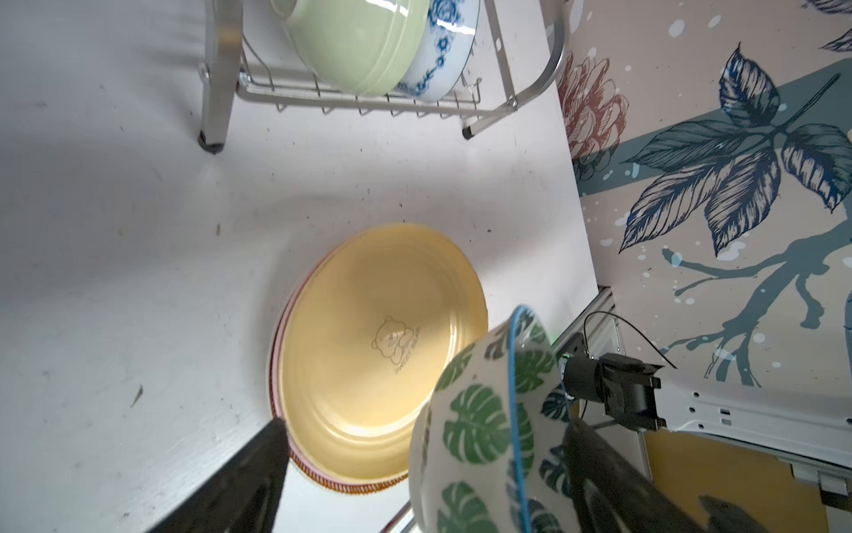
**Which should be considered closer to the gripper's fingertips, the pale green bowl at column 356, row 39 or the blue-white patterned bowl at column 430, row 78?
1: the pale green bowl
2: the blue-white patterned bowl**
1

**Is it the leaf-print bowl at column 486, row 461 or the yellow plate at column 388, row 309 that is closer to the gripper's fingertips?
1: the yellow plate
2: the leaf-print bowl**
2

